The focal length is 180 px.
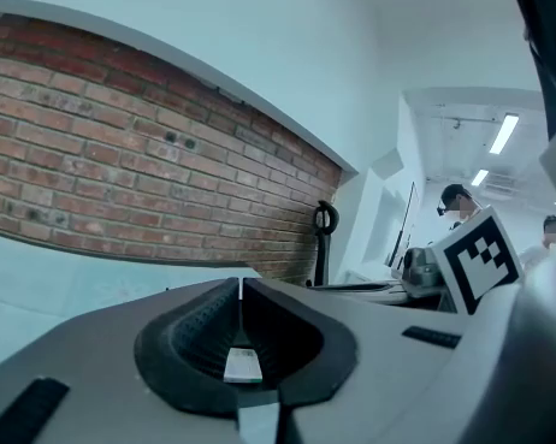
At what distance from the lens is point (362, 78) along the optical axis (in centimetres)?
95.7

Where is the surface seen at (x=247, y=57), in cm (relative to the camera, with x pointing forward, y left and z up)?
(42.9, 7.4, 52.0)

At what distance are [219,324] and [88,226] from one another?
0.608 metres

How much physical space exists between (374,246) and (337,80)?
70.24 inches

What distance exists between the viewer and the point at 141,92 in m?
0.356

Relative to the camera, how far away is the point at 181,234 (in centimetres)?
60.9

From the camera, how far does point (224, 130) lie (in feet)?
1.955

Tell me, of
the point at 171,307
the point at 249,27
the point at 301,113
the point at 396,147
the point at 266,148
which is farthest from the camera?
the point at 396,147

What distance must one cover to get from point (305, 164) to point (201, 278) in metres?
0.761

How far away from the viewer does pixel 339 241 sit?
1248 millimetres

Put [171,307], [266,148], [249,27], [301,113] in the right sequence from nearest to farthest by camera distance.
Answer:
[171,307]
[249,27]
[301,113]
[266,148]

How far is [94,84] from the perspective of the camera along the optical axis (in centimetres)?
25.3

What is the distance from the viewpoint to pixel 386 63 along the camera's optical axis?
103.7cm

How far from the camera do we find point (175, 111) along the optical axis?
451mm

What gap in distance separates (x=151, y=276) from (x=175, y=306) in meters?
0.539

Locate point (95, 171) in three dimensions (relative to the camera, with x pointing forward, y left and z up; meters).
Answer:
(0.348, 0.519, 0.127)

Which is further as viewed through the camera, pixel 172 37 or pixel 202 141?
pixel 202 141

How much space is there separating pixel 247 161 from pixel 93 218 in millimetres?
600

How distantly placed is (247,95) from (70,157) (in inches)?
23.62

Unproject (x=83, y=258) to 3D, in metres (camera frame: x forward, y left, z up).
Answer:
(0.355, 0.555, -0.138)

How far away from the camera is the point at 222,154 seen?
623 millimetres

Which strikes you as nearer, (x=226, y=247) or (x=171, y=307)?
(x=171, y=307)

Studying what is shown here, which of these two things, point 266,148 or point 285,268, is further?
point 285,268
